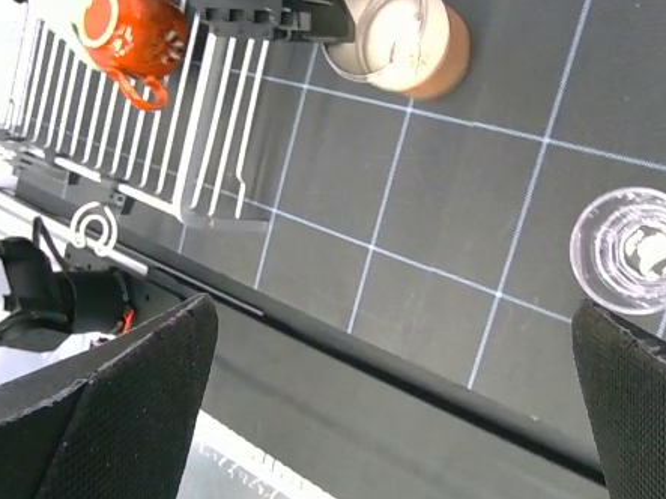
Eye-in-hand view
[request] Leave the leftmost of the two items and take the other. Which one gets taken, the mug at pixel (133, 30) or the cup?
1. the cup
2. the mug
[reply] 1.
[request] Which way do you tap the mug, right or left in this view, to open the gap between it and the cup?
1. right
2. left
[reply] 2.
